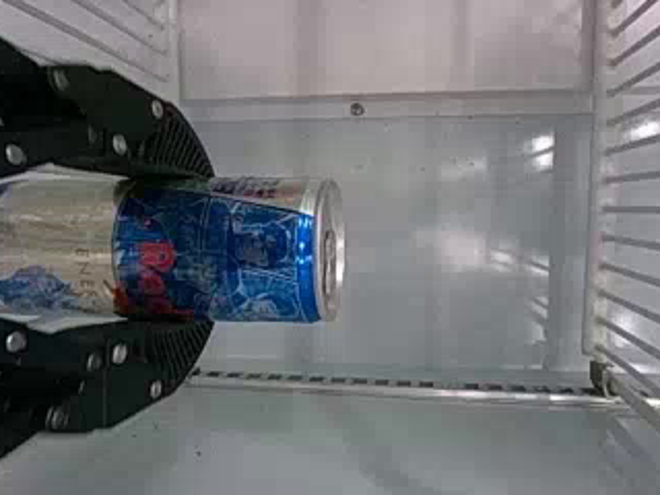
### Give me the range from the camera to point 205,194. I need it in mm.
151

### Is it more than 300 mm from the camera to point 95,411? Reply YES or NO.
NO

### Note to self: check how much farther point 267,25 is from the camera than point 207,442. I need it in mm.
66

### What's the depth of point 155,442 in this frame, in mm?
233

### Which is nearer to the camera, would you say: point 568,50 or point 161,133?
point 161,133

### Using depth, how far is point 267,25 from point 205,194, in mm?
196

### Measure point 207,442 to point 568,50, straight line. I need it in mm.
305

